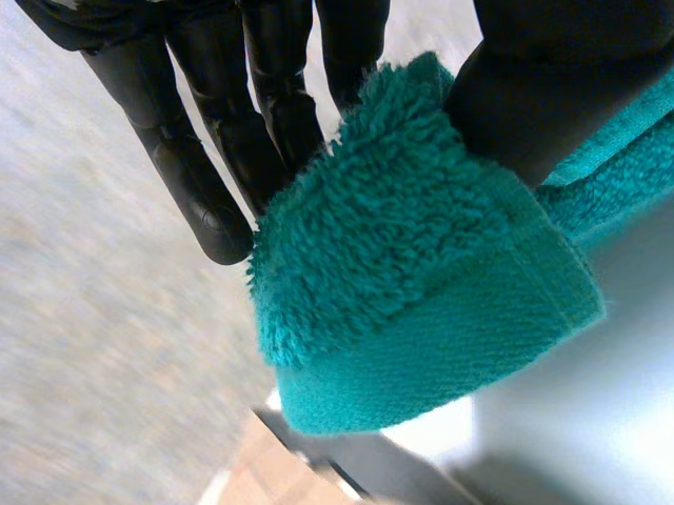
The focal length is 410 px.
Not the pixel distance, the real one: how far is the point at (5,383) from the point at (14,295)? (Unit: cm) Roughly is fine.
approx. 11 centimeters
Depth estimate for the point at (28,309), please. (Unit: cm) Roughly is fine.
approx. 52 centimeters
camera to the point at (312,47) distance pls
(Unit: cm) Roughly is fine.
approx. 66 centimeters
